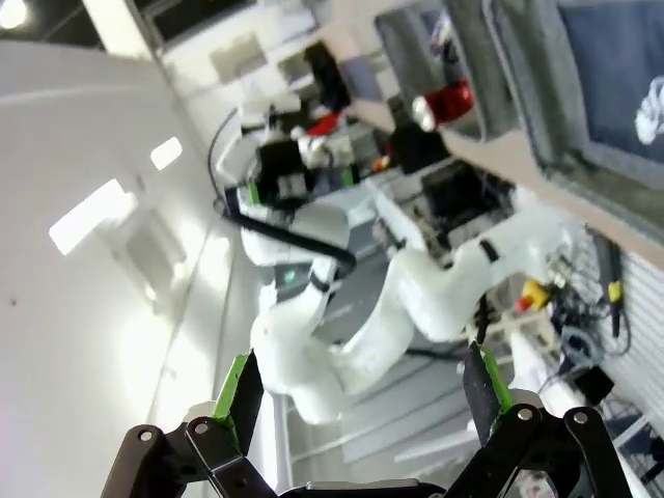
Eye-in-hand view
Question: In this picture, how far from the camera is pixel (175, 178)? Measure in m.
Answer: 3.99

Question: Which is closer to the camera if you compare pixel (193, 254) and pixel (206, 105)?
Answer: pixel (193, 254)

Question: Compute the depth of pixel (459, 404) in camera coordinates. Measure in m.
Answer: 3.41

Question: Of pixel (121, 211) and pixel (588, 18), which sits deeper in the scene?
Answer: pixel (121, 211)

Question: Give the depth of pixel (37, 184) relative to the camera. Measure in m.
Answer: 1.78

